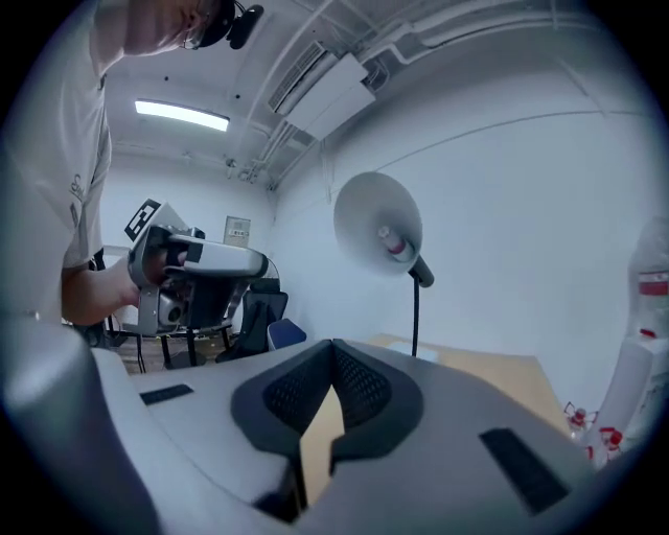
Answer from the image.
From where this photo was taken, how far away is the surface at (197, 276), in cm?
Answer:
Maybe 13.6 cm.
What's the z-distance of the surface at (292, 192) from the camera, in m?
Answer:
2.534 m, roughly.
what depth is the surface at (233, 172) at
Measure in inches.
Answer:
96.2 in from the camera.
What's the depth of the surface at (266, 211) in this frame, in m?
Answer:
Depth: 2.990 m.
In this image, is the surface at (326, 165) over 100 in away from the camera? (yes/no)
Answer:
no
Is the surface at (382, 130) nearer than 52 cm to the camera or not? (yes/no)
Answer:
no
